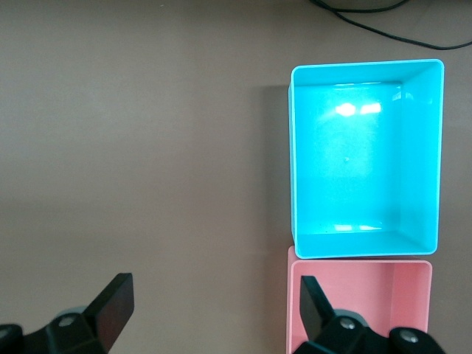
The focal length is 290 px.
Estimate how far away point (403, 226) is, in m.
0.563
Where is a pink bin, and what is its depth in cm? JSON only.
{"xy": [387, 290], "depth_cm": 58.9}
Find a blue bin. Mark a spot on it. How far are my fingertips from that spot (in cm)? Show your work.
Where the fingertips would meet: at (219, 282), depth ≈ 16.4 cm
Blue bin: at (366, 119), depth ≈ 55.7 cm
Ahead = object depth − fingertip depth = 55.7 − 16.4 = 39.3 cm
Right of the fingertips ≈ 26.2 cm
Down from the fingertips ≈ -17.4 cm
Distance = √(ahead² + right² + down²) = √(39.3² + 26.2² + (-17.4)²) = 50.3 cm
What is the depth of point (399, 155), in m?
0.562
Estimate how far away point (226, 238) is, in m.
0.589
